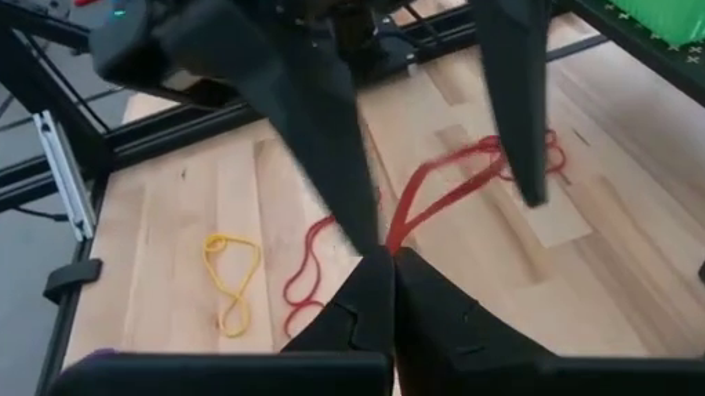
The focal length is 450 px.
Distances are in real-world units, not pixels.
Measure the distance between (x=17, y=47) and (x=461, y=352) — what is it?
0.558 meters

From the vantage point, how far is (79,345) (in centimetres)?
40.6

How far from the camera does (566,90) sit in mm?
470

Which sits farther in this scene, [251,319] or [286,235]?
[286,235]

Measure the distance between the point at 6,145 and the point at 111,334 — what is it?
2761mm

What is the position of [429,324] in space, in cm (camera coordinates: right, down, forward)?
(1.2, 2.0, 7.0)

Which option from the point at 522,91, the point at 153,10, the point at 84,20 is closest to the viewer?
the point at 522,91

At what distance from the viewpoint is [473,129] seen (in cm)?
46.5

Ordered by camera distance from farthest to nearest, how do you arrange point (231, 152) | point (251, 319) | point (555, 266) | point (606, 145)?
point (231, 152) > point (606, 145) > point (251, 319) > point (555, 266)

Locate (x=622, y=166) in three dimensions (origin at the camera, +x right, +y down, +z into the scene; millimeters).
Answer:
(237, -28, 389)

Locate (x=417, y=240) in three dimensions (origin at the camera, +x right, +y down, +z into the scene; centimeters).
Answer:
(5.7, 3.7, 39.2)

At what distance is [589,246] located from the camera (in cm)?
34.8

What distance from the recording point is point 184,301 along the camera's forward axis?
0.411m

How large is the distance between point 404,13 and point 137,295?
0.500m

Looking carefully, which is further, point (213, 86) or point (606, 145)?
point (606, 145)

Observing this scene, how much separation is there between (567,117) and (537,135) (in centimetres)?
39.3

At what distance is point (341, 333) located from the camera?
64 millimetres

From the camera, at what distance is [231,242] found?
44.5cm

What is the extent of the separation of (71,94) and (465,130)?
19.72 inches

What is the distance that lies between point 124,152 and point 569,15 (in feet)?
1.946

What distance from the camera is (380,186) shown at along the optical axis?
0.446 metres

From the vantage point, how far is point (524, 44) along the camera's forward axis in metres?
0.094

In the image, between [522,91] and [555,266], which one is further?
[555,266]
